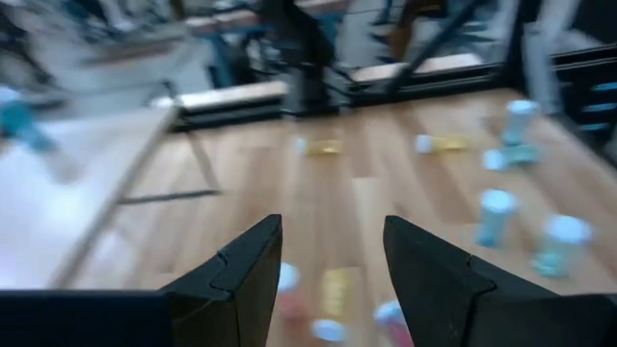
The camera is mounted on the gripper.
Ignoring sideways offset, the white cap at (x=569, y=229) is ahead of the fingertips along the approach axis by 13.3 centimetres.
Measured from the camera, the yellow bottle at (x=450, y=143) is 45.6 centimetres away.
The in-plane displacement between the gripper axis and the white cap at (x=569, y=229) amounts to 20.7 centimetres to the right and 7.6 centimetres down.
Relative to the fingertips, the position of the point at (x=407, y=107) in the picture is higher.
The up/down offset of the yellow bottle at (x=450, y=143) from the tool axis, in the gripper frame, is 5.5 centimetres down.
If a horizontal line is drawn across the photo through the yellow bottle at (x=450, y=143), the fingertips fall below it.
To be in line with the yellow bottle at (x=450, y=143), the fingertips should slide 19.4 centimetres to the right.
